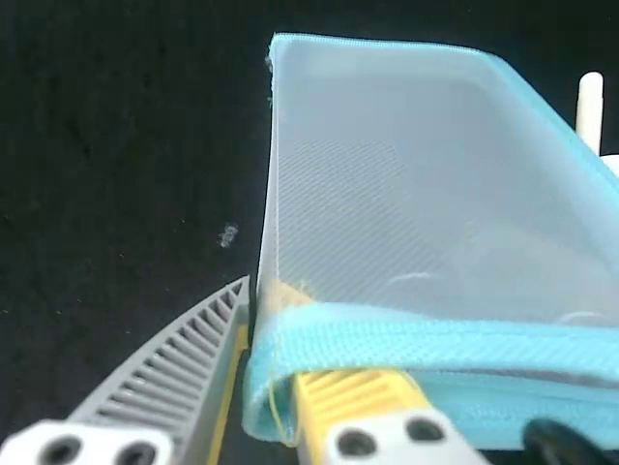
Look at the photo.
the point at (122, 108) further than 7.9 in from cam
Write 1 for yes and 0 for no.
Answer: 1
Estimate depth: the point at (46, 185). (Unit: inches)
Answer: 10 in.
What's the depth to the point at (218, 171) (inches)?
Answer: 10 in.
